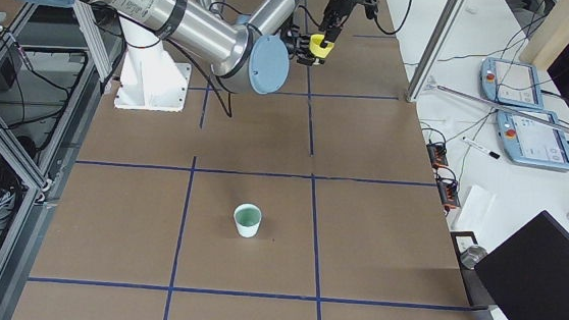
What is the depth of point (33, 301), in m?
1.001
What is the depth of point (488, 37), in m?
1.869
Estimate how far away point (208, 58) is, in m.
0.746
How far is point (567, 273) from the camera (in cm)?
73.9
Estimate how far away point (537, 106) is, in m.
1.535
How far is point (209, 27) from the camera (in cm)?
70.3
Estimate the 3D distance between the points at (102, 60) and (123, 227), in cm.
65.4
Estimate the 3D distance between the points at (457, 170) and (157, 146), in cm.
107.8
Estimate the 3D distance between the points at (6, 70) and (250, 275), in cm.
238.6
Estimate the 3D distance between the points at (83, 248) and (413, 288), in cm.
93.5
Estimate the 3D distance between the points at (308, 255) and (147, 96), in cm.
81.6
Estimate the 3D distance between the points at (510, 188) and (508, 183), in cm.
1.8
